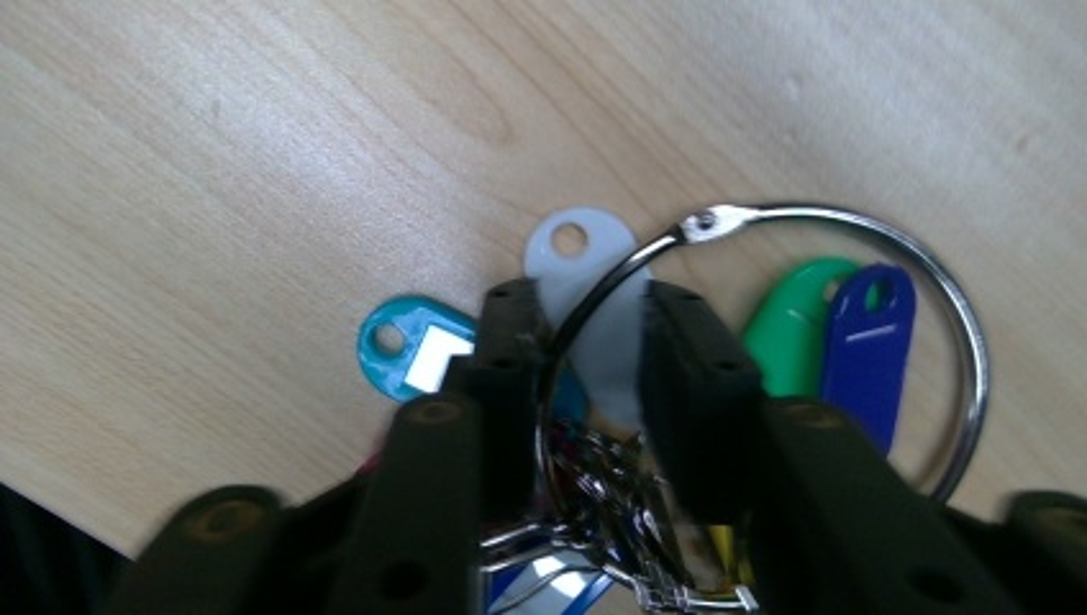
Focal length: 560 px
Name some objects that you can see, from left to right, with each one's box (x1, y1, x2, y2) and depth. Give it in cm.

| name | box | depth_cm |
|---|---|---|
| teal plastic key tag | [356, 295, 474, 402] | 11.3 |
| white plastic key tag | [526, 208, 651, 430] | 10.9 |
| green plastic key tag | [743, 256, 859, 397] | 10.4 |
| blue plastic key tag | [820, 264, 915, 454] | 10.1 |

